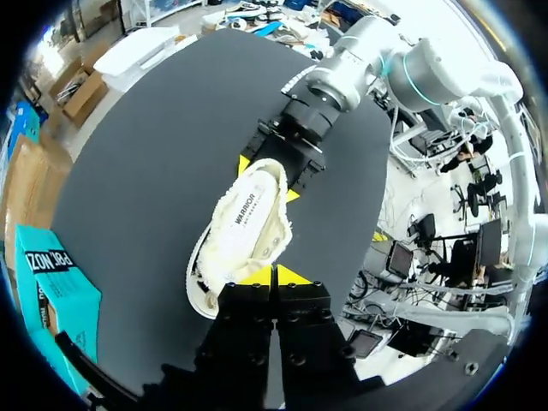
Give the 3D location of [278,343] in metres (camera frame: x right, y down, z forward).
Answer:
(0.005, 0.267, 0.262)

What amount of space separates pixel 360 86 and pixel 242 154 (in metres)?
0.220

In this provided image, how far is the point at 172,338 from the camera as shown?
0.215 m

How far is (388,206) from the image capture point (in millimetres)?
1427

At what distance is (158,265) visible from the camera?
0.242m

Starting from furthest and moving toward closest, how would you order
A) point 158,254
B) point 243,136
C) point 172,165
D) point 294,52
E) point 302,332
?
point 294,52
point 243,136
point 172,165
point 158,254
point 302,332

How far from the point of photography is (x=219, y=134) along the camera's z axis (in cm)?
31.3

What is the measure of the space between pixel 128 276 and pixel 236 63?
21.09 inches

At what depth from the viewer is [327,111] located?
0.225 m

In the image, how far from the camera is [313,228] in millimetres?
324

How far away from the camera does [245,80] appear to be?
356 millimetres

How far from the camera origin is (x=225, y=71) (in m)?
0.350

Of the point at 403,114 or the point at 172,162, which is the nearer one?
the point at 172,162

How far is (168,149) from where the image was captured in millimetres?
282

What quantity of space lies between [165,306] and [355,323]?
1.082m

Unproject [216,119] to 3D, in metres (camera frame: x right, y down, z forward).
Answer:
(-0.117, -0.161, 0.318)

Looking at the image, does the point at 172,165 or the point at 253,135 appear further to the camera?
the point at 253,135

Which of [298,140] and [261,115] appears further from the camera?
[261,115]

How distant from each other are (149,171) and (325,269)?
1.222ft

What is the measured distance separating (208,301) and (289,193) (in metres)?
0.209

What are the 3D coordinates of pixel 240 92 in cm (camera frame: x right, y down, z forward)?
(-7.9, -24.0, 34.4)

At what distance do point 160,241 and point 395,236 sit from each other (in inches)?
68.82

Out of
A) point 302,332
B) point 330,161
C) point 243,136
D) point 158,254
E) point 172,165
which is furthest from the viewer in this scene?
point 330,161
